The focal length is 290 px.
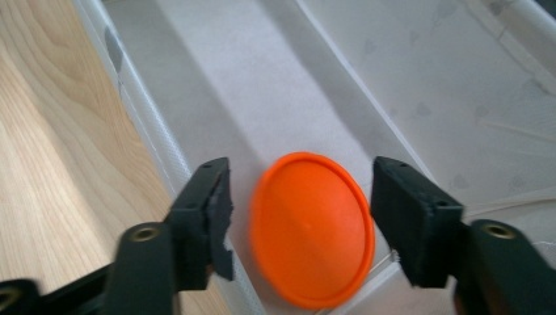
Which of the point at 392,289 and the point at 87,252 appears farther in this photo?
the point at 392,289

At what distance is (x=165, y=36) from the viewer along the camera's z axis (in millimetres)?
355

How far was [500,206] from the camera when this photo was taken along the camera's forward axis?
297 mm

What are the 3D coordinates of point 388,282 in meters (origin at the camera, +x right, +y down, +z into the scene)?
(0.119, 0.132, 0.301)

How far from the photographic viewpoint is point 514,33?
225 mm

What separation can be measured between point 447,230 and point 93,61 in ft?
1.26

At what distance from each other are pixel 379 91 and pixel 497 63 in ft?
0.46

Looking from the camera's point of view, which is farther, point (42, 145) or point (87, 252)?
point (42, 145)

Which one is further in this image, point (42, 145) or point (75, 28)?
point (75, 28)

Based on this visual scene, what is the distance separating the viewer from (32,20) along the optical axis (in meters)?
0.33

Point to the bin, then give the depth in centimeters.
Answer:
(405, 84), 33.7 centimeters

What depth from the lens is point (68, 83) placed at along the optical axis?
312mm

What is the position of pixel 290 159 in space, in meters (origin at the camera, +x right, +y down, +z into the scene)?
(0.015, 0.001, 0.312)

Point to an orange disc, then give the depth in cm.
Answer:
(312, 230), 29.8 cm

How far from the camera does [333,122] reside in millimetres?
360

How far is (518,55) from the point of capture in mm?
231

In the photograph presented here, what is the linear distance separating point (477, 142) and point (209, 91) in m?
0.30

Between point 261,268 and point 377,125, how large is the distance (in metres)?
0.23

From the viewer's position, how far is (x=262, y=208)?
0.29m
